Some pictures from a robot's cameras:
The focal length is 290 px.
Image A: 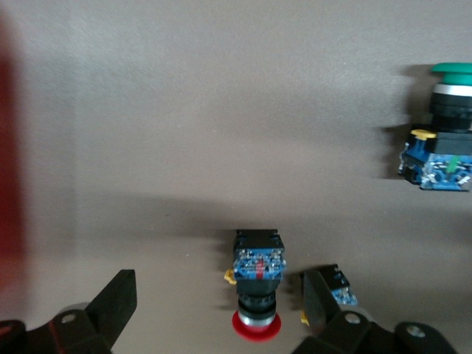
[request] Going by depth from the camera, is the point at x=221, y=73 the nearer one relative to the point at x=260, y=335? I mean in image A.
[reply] Yes.
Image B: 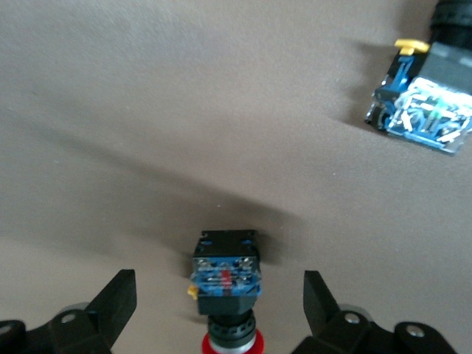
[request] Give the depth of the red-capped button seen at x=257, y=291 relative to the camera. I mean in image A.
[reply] 20.5 cm.
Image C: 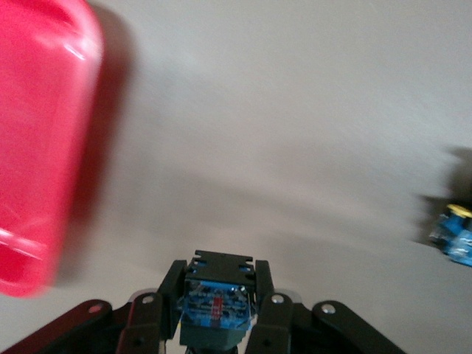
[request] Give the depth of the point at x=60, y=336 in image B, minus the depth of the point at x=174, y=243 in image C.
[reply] -16.3 cm.
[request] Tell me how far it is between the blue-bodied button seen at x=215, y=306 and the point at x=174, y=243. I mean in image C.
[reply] 13.3 cm.
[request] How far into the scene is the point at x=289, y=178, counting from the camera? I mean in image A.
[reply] 20.9 cm.
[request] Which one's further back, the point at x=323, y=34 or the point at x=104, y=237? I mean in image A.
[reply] The point at x=104, y=237.
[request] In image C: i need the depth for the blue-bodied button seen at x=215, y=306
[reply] 13.3 cm.
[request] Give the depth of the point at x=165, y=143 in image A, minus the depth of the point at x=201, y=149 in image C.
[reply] -3.4 cm.
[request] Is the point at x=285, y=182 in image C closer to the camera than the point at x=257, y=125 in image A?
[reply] No.
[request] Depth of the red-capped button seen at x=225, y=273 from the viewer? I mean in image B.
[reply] 15.0 cm.
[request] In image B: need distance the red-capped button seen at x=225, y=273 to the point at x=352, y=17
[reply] 14.0 cm.
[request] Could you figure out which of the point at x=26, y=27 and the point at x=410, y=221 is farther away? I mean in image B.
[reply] The point at x=410, y=221.
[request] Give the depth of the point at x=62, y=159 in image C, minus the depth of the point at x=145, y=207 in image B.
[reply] 5.1 cm.
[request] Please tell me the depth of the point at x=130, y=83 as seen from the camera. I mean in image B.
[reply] 14.7 cm.
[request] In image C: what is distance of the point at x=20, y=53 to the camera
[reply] 23.5 cm.
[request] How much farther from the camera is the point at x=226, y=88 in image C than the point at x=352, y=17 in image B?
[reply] 8.7 cm.
